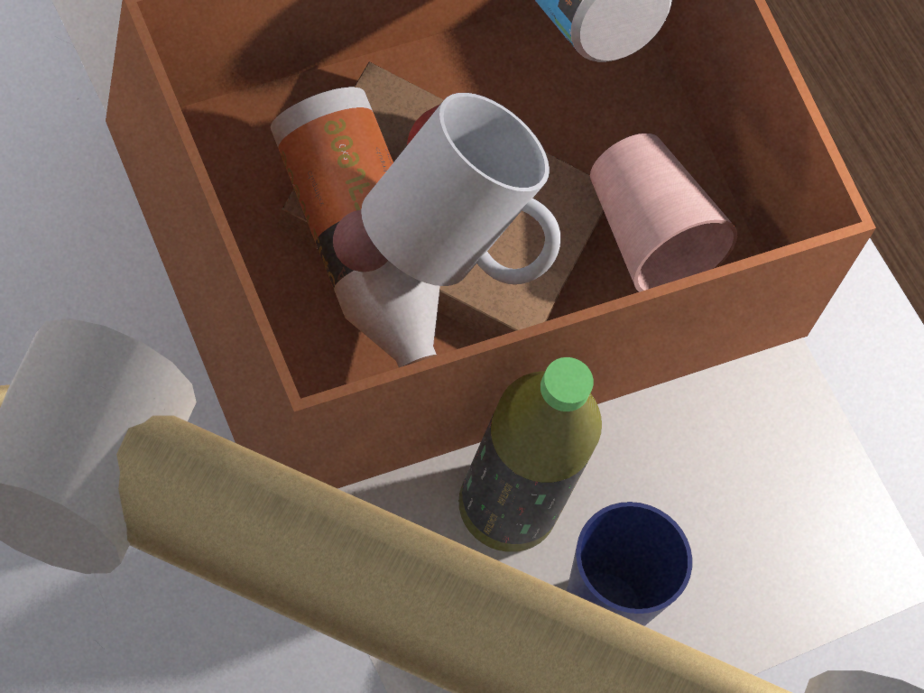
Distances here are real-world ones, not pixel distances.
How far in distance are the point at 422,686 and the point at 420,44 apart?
46.7 centimetres

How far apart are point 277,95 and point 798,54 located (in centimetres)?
102.1

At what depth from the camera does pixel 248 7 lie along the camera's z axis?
7.020ft

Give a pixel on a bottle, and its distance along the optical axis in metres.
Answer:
(531,457), 2.009 metres

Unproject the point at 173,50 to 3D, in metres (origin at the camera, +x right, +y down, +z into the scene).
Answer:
(-0.189, -0.194, 2.153)

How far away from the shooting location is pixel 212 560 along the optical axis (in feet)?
5.386

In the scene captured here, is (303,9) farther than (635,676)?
Yes

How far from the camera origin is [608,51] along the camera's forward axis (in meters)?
2.119

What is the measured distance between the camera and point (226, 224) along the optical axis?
2.018 m

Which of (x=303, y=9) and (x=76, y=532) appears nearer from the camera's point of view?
(x=76, y=532)

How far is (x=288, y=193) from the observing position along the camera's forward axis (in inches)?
87.46

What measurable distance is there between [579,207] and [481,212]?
0.197 metres

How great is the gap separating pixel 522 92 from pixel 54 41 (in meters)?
0.325

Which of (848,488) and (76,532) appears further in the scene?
(848,488)

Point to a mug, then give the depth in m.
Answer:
(461, 195), 2.026 m

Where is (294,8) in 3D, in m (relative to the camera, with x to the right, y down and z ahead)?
(-0.110, -0.223, 2.167)

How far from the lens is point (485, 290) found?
2182 millimetres

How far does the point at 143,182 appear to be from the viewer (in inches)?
85.56

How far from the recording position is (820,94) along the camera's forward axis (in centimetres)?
314.7
